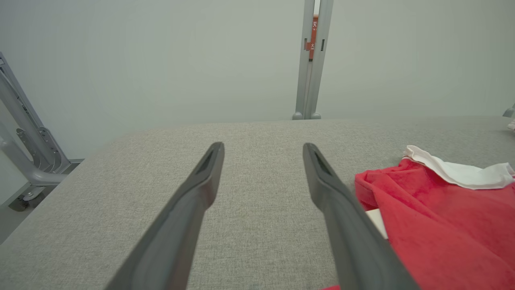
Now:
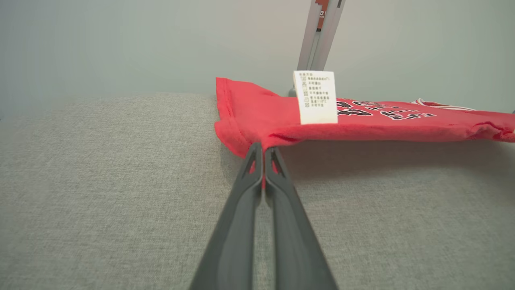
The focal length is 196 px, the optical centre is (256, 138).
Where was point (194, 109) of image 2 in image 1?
[224, 132]
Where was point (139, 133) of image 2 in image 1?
[194, 147]
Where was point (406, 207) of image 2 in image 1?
[354, 174]
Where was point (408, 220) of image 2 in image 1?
[354, 180]
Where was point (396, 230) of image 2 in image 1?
[345, 184]
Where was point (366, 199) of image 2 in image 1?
hidden
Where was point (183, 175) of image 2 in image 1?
[224, 165]
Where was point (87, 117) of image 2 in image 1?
[160, 141]
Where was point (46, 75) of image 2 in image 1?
[104, 118]
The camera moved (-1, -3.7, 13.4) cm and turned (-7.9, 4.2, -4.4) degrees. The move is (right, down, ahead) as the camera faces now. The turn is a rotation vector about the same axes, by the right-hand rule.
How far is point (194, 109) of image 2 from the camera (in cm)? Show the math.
In image 1: (224, 132)
Lens distortion: small
Corrected for the turn = (224, 132) rotated by (7.9, -4.2, 4.4) degrees = (210, 101)
Parallax in x = 210 - 194 = 16 px
Pixels from centre = 210 - 256 = -46 px
Depth = (focal length × move right - pixels from centre × move ahead) / parallax = (196 × (-1) - (-46) × 13.4) / 16 = (-196 - (-616.4)) / 16 = 420.4 / 16 = 26.3 cm
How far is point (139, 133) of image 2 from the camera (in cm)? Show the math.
In image 1: (194, 147)
Lens distortion: small
Corrected for the turn = (194, 147) rotated by (7.9, -4.2, 4.4) degrees = (178, 114)
Parallax in x = 178 - 139 = 39 px
Pixels from centre = 178 - 256 = -78 px
Depth = (focal length × move right - pixels from centre × move ahead) / parallax = (196 × (-1) - (-78) × 13.4) / 39 = (-196 - (-1045.2)) / 39 = 849.2 / 39 = 21.8 cm
